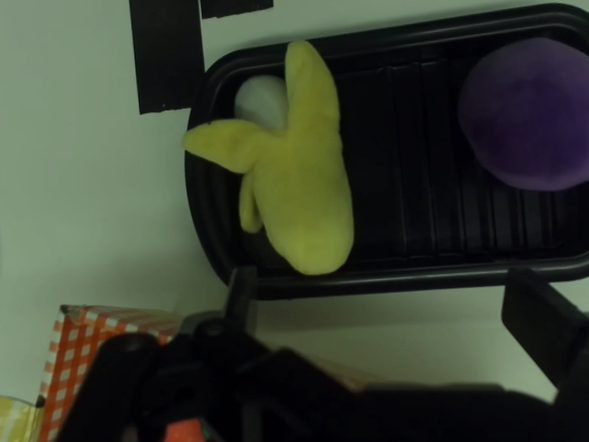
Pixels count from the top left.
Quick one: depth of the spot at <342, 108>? 0.290 m
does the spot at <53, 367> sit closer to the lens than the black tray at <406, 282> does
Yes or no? yes
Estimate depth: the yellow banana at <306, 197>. 0.236 m
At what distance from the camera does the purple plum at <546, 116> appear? 0.192 m
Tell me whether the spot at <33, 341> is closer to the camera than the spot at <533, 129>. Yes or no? no
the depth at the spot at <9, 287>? 0.334 m
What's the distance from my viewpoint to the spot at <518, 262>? 0.260 m
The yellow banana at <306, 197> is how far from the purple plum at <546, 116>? 0.112 m
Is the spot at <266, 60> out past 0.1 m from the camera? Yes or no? yes
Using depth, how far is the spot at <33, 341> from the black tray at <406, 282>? 0.268 m
